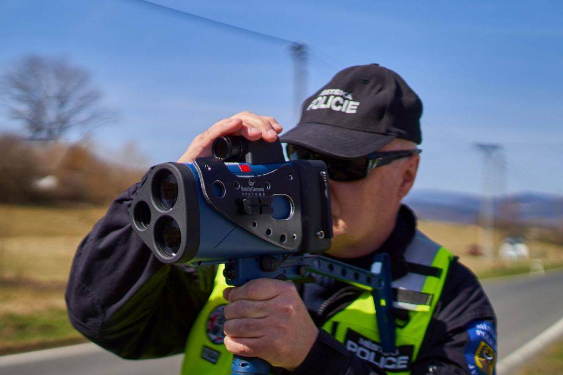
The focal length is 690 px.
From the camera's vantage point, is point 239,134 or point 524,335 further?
point 524,335

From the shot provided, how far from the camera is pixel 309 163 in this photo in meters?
1.46

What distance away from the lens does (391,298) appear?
174 centimetres

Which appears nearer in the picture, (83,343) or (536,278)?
(83,343)

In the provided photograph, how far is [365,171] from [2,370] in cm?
597

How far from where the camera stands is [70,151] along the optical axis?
18.4 metres

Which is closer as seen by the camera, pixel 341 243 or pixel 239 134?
pixel 239 134

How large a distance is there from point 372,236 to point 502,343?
32.2 feet

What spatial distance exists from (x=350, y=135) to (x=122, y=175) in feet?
58.8

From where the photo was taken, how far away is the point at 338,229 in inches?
70.5

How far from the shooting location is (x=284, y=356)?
131cm

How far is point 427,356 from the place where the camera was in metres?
1.65

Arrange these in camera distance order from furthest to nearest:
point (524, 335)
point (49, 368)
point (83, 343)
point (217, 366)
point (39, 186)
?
1. point (39, 186)
2. point (524, 335)
3. point (83, 343)
4. point (49, 368)
5. point (217, 366)

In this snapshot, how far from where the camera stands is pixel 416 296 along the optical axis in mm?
1723

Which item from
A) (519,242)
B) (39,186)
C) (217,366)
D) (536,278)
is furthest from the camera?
(519,242)

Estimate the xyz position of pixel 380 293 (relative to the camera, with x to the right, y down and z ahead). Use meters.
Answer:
(0.24, 0.26, 1.71)

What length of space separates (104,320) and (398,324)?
728mm

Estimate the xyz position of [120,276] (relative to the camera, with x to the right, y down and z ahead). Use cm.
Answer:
(-39, 22, 164)

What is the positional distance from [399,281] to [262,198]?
0.59 m

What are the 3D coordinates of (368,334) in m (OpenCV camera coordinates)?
(0.21, 0.36, 1.70)

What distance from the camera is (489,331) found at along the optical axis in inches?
66.8

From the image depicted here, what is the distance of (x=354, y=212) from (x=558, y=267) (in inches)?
2025

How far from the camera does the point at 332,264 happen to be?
178cm
